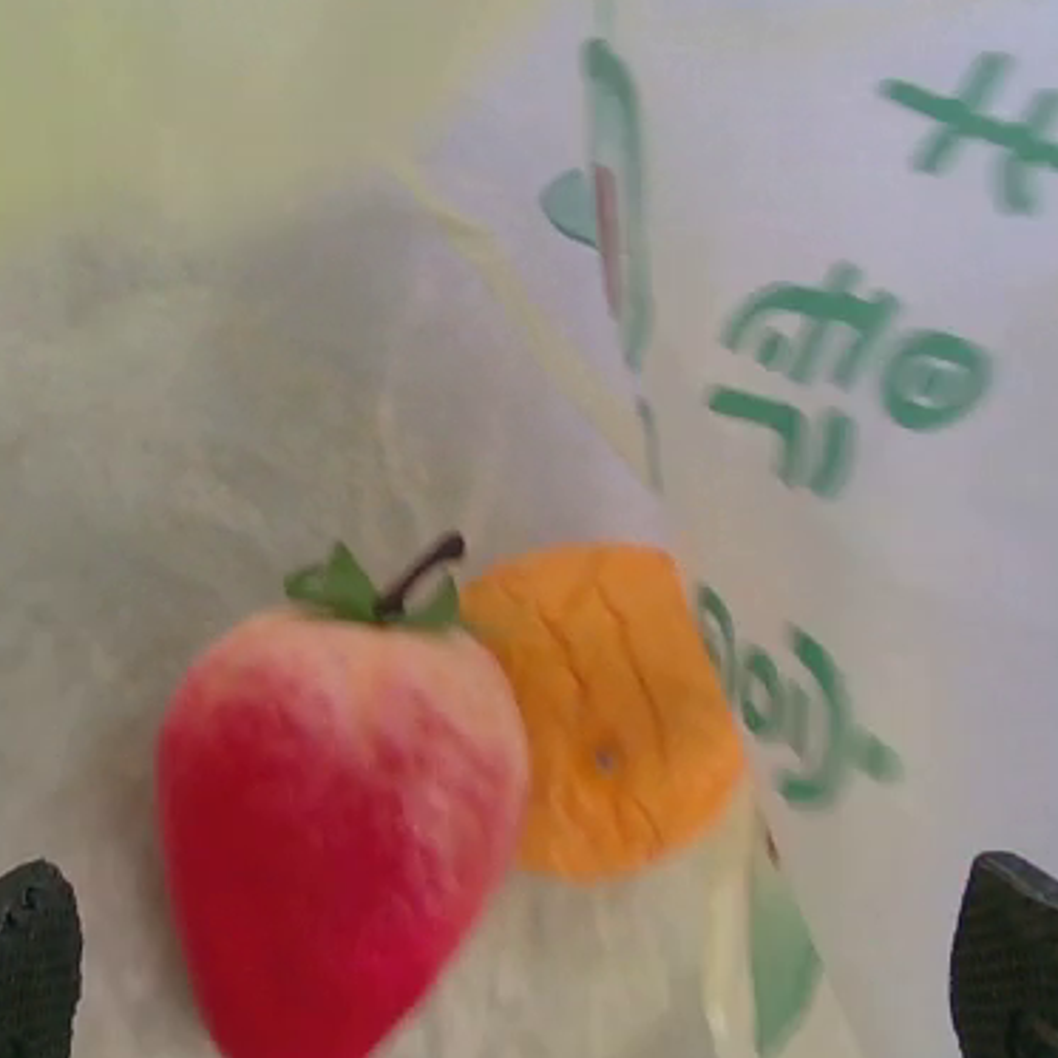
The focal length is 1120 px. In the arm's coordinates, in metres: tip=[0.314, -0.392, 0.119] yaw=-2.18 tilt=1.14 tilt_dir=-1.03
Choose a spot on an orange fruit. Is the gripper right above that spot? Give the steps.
Orange fruit: at (591, 631)
Spot straight below the gripper: (39, 1015)
Error right in the picture ≈ 0.059 m
Error up in the picture ≈ 0.059 m
Picture right, in the arm's axes = (cos(yaw), sin(yaw)) = (cos(-2.18), sin(-2.18)) = (-0.572, -0.820)
Picture up, in the arm's axes = (-sin(yaw), cos(yaw)) = (0.820, -0.572)
Move = error right · picture right + error up · picture up = 0.059 · (-0.572, -0.820) + 0.059 · (0.820, -0.572) = (0.015, -0.082) m
New position = tip + move = (0.314, -0.392) + (0.015, -0.082) = (0.329, -0.474) m
Length of the move = √(0.015² + (-0.082)²) = 0.083 m
Lined up (within 0.02 m)? 0.083 ≥ 0.02, so no
